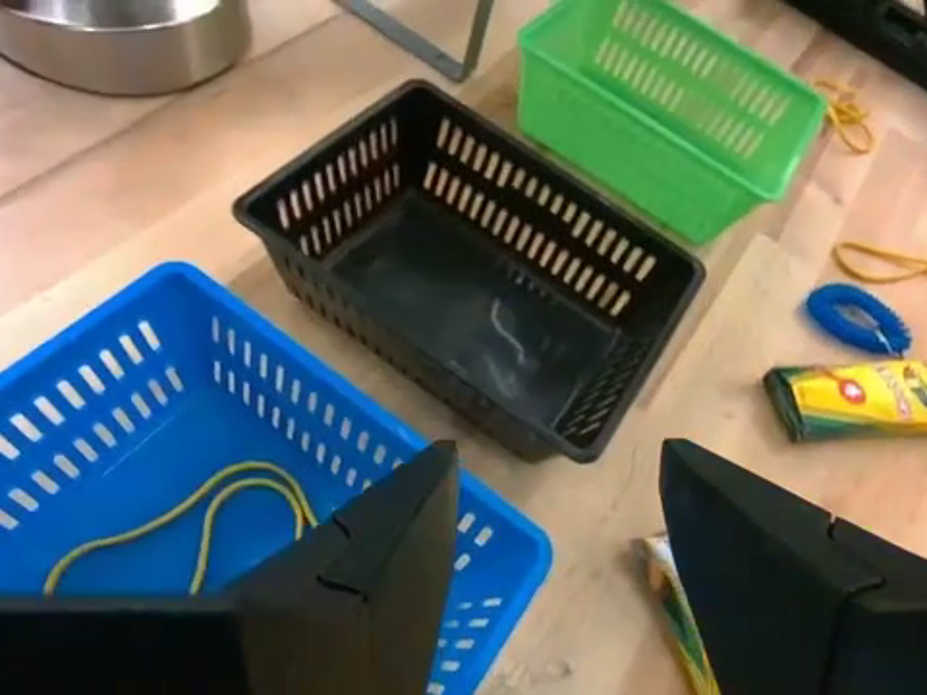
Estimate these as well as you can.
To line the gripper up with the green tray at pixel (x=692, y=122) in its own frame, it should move 10.4 cm to the right and 5.8 cm up.
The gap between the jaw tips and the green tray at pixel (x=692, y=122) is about 34.1 cm.
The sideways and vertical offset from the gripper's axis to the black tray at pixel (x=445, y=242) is 4.1 cm to the left and 0.3 cm up.
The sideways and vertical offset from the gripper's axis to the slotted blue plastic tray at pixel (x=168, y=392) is 13.1 cm to the left and 3.3 cm down.
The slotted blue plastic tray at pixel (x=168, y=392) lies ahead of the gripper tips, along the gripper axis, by 10.7 cm.
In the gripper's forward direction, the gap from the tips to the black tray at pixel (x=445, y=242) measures 20.4 cm.
